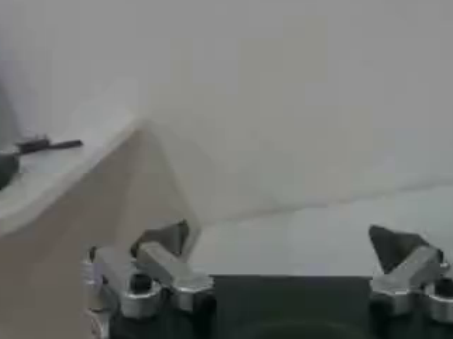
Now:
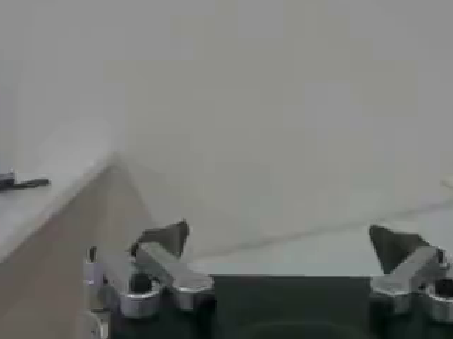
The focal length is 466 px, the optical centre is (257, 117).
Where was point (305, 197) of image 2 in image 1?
[326, 167]
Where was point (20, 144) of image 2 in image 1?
[54, 108]
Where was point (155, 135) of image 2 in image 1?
[182, 103]
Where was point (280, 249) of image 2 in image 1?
[300, 216]
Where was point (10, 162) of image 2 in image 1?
[46, 123]
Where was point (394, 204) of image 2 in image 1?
[413, 176]
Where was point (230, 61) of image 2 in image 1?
[255, 31]
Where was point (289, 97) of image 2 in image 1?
[312, 69]
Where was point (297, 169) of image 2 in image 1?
[319, 139]
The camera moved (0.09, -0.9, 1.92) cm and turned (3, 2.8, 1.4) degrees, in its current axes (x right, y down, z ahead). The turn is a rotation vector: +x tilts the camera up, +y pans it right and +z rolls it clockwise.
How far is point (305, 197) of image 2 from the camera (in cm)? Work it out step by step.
Match in image 1: (326, 167)
Lens distortion: small
With the camera's turn undone = (326, 167) rotated by (-3, -2.8, -1.4) degrees = (305, 190)
Parallax in y = 190 - 197 = -7 px, too small to triangulate
Depth ≈ 72.2 cm
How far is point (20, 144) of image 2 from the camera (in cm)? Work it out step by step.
Match in image 1: (54, 108)
Lens distortion: small
With the camera's turn undone = (54, 108) rotated by (-3, -2.8, -1.4) degrees = (26, 138)
Parallax in x = 26 - 20 = 6 px, too small to triangulate
Depth ≈ 74.2 cm
